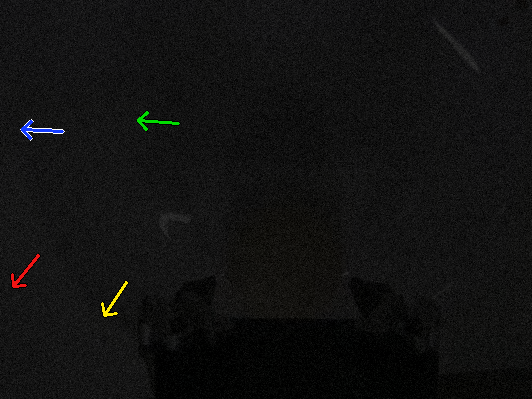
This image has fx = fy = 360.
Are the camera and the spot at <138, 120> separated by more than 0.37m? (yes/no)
no
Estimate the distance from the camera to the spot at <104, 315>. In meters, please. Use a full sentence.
The camera is separated from the spot at <104, 315> by 0.257m.
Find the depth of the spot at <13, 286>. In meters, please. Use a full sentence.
The depth of the spot at <13, 286> is 0.253m.
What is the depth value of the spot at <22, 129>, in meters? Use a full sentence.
The distance from the camera to the spot at <22, 129> is 0.236m.
